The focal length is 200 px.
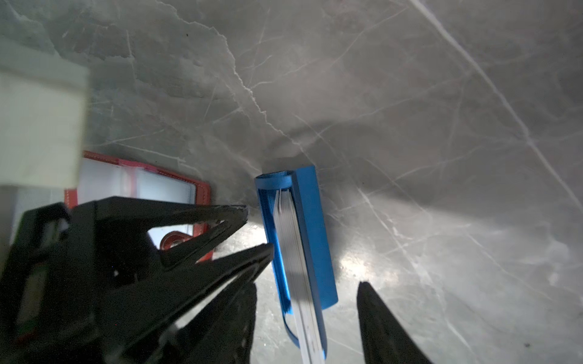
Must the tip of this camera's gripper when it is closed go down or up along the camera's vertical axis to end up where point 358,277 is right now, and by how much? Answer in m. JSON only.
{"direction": "down", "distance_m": 0.021}

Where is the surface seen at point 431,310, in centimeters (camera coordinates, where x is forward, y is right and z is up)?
(14.6, 9.4, -8.9)

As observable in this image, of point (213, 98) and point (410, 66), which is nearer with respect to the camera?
point (410, 66)

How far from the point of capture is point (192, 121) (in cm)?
17.6

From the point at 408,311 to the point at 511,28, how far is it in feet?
0.578

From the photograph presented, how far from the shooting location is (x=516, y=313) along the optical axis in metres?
0.132

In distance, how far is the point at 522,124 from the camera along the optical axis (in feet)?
0.384

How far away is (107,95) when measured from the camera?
197 millimetres

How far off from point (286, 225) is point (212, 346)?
7.3cm

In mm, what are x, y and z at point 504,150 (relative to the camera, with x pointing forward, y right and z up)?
(121, 122, 15)

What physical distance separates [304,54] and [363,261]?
0.482 ft

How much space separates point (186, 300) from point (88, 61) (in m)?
0.245

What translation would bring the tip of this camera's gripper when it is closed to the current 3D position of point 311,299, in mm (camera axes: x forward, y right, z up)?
(30, 7, -19)

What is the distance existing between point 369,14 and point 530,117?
10.9cm

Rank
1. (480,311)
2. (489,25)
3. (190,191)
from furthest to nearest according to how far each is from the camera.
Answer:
(190,191), (480,311), (489,25)

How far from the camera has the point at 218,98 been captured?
166mm

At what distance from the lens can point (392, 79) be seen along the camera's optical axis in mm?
131

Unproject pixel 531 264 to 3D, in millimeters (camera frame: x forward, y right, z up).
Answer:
(126, 143, -50)

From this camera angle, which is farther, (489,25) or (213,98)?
(213,98)

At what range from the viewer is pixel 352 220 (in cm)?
15.2

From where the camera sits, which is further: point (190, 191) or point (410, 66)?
point (190, 191)

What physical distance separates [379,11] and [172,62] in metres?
0.163

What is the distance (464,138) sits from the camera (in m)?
0.126

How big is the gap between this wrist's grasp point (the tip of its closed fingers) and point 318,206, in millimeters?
60

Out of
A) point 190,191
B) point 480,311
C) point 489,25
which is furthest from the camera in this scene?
point 190,191

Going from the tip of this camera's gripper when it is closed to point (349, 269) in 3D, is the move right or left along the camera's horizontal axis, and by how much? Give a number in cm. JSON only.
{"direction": "right", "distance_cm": 3.7}

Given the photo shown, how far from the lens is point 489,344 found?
13.9 cm
